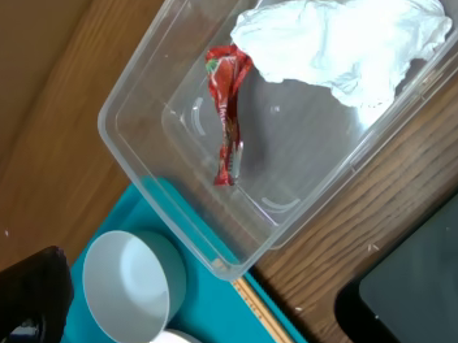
Input: To crop this photo so the white tissue is cut out but the red wrapper stays in, which side should be trimmed: right or left?
Output: right
Input: Suppose someone exchanges the positions of the white tissue and the red wrapper; where would the red wrapper sit relative to the white tissue in the photo, right or left?
Output: right
